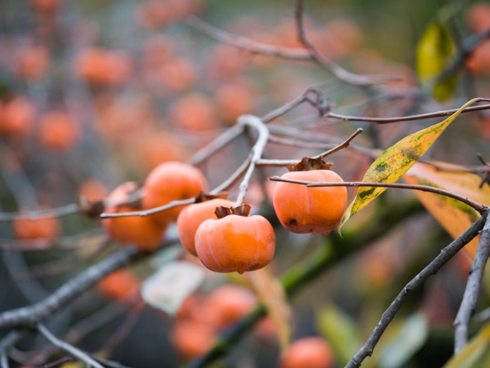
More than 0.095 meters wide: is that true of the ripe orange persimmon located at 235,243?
No.
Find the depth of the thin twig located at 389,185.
0.521 meters.
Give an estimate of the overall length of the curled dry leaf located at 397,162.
0.149 meters.
